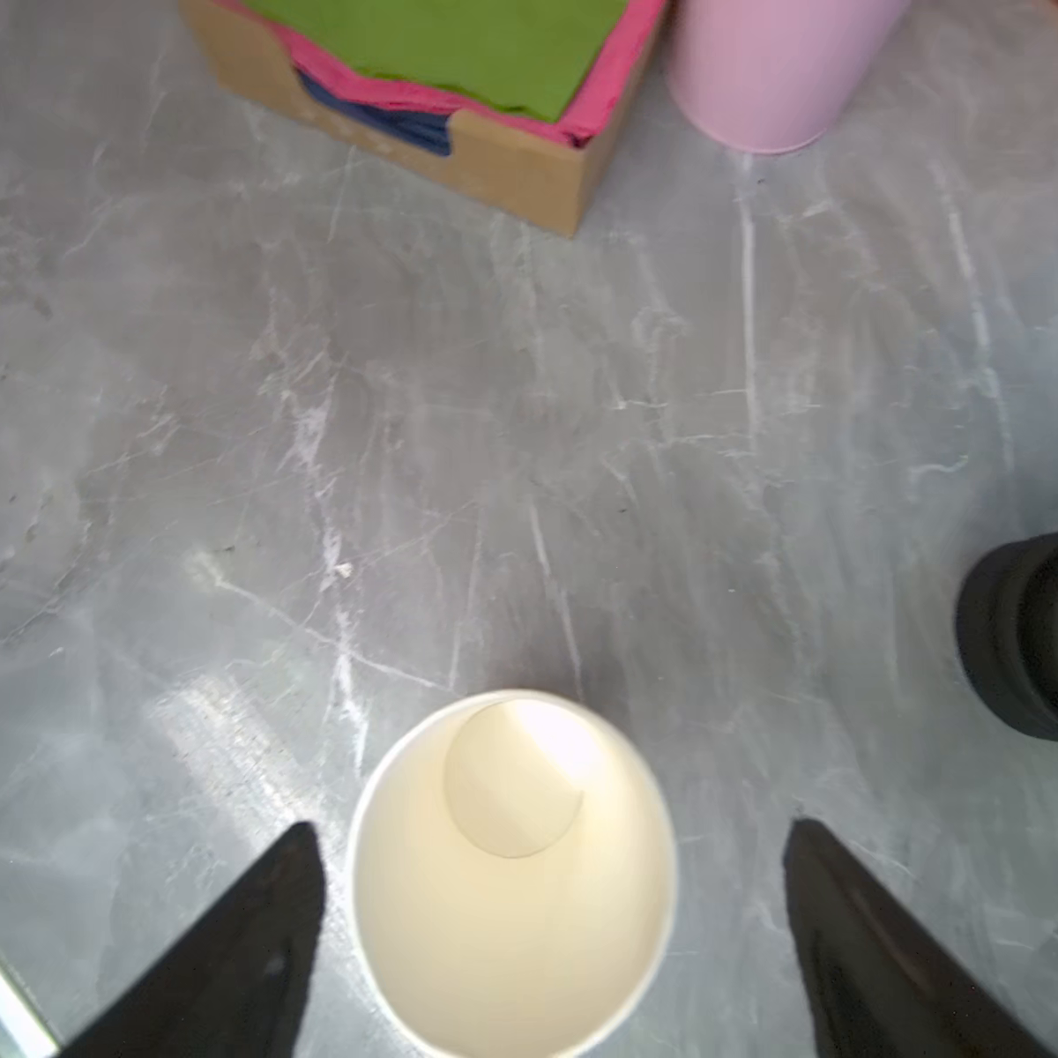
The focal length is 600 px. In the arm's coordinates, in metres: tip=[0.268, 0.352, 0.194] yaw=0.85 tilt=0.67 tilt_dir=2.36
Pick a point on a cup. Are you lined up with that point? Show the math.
Cup: at (514, 871)
Going straight down, the gripper lands at: (527, 716)
Offset right in the image ~ -0.005 m
Offset up in the image ~ -0.056 m
Image right, in the arm's axes = (cos(yaw), sin(yaw)) = (cos(0.85), sin(0.85)) = (0.660, 0.751)
Image up, in the arm's axes = (-sin(yaw), cos(yaw)) = (-0.751, 0.660)
Move = offset right * image right + offset up * image up = -0.005 * (0.660, 0.751) + (-0.056) * (-0.751, 0.660) = (0.039, -0.041) m
Target = tip + move = (0.268, 0.352) + (0.039, -0.041) = (0.307, 0.311) m
Distance to move = sqrt(0.039**2 + (-0.041)**2) = 0.057 m
Lined up (within 0.02 m)? 0.057 >= 0.02, so no
